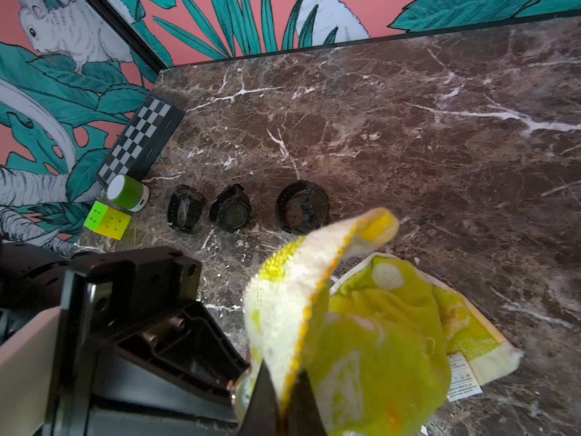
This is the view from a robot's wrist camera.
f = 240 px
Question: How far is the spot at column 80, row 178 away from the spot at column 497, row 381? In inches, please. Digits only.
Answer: 34.3

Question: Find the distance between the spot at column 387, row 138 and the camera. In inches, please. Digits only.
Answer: 14.1

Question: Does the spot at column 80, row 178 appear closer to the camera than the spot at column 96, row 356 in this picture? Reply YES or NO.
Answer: NO

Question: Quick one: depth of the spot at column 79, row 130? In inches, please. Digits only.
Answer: 23.4

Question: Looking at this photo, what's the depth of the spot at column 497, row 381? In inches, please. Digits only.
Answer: 9.2

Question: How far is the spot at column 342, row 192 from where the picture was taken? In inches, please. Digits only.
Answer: 14.1

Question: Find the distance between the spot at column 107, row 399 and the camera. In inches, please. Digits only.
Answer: 3.9

